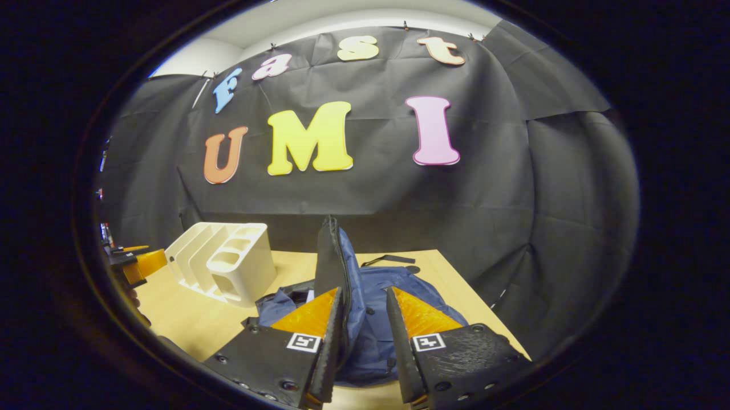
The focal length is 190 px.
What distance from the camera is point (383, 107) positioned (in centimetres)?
55.8

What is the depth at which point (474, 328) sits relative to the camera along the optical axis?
63 mm

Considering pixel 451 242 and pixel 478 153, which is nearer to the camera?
pixel 478 153

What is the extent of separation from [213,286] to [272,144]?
0.638m

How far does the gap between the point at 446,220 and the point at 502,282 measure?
44.8cm

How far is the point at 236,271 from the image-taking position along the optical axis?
337 mm

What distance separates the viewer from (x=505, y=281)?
24.31 inches

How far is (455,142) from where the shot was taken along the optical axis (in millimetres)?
520

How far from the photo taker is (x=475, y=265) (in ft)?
2.102

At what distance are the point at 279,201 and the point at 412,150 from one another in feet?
1.750

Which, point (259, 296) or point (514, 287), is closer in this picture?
point (259, 296)

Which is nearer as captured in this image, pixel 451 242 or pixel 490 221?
pixel 490 221

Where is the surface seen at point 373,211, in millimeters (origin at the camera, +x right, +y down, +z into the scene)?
(42, -46, 650)

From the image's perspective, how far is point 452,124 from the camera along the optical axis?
0.504 meters

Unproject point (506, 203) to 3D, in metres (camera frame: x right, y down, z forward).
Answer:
(0.538, -0.085, 0.541)

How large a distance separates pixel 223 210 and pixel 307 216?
47.6 cm

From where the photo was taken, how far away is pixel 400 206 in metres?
0.639
